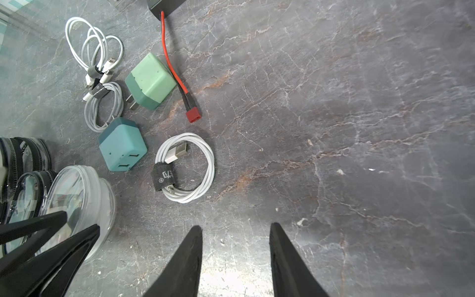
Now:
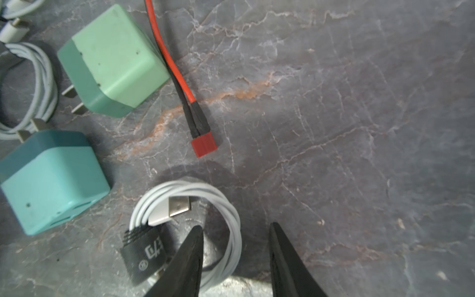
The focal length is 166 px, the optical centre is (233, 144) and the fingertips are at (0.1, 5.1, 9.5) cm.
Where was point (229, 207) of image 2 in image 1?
[205, 145]
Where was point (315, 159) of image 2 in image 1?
[255, 112]
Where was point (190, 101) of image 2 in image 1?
[185, 92]
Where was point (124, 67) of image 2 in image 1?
[152, 80]
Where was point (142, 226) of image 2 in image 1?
[162, 162]
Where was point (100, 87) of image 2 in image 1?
[142, 91]
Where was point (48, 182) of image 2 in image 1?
[119, 139]
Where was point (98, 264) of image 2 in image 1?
[140, 195]
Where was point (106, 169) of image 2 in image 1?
[146, 140]
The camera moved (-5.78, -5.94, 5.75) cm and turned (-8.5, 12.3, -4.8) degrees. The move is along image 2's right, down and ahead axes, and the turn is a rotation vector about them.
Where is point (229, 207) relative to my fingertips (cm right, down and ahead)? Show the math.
Same point in image 1: (205, 145)
Lens distortion: small
With the camera's turn undone = (205, 145) rotated by (8.5, -12.3, 4.8) degrees = (167, 115)
Parallax in y = 115 - 207 = -92 px
Pixels from centre = 115 - 144 = -29 px
Depth = (focal length * move down - pixels from centre * move ahead) / parallax = (166 * (-5.94) - (-29) * 5.75) / (-92) = (-986.04 - (-166.75)) / (-92) = -819.29 / (-92) = 8.9 cm
Right of the camera: about -0.2 cm
Down from the camera: about 3.2 cm
Offset = (right, down, depth) - fingertips = (-0.2, 3.2, 8.9) - (0.1, 5.1, 9.5) = (-0.3, -1.9, -0.6) cm
Between the fingers? no
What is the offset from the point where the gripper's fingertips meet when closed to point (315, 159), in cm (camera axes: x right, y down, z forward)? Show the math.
Same point in image 1: (255, 112)
Lens distortion: small
With the camera's turn undone = (255, 112) rotated by (8.5, -12.3, 4.8) degrees = (223, 86)
Parallax in x = 223 - 315 = -92 px
Pixels from centre = 223 - 233 = -10 px
Depth = (focal length * move right - pixels from centre * move ahead) / parallax = (166 * (-5.78) - (-10) * 5.75) / (-92) = (-959.48 - (-57.5)) / (-92) = -901.98 / (-92) = 9.8 cm
Right of the camera = (x - centre x) * depth / focal length = (315 - 233) * 9.8 / 166 = 4.8 cm
Down from the camera = (y - centre y) * depth / focal length = (159 - 144) * 9.8 / 166 = 0.9 cm
Offset = (right, down, depth) - fingertips = (4.8, 0.9, 9.8) - (0.1, 5.1, 9.5) = (4.7, -4.2, 0.3) cm
Between the fingers? no
